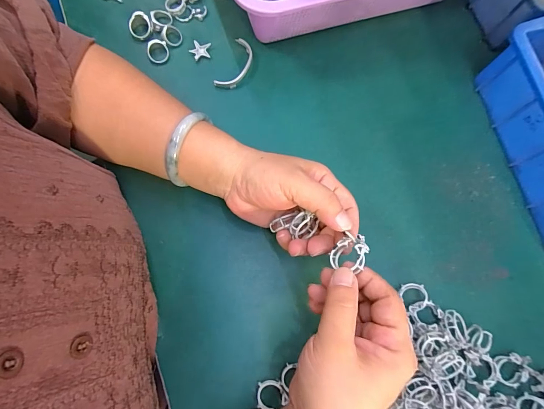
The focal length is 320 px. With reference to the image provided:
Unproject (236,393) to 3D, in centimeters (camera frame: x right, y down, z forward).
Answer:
(-3.2, 16.7, 27.9)

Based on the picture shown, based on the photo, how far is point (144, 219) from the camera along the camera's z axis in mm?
304

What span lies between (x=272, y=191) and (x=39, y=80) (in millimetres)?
188

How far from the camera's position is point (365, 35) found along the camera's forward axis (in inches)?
15.07

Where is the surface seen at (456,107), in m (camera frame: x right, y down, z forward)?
(0.208, -0.110, 0.377)

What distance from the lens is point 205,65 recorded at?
0.355m

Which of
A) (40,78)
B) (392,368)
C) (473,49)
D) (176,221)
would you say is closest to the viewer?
(392,368)

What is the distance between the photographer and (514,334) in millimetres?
321

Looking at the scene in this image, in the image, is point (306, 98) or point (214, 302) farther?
point (306, 98)

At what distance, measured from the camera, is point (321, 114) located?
0.357m

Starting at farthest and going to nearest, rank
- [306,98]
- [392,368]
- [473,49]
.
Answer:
1. [473,49]
2. [306,98]
3. [392,368]

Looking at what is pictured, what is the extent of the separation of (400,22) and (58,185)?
0.408 meters

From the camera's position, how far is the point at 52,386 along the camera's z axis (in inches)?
6.47

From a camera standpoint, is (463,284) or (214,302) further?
(463,284)

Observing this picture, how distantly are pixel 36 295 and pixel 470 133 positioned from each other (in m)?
0.424

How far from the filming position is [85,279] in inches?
7.45

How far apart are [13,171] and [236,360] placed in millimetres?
229

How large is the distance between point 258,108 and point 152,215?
0.533ft

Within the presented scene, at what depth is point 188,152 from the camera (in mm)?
259

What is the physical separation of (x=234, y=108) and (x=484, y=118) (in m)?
0.281

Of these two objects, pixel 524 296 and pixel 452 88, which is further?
pixel 452 88

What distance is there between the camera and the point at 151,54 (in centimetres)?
34.8

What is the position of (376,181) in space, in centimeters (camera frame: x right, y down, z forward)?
(11.0, -2.4, 34.5)
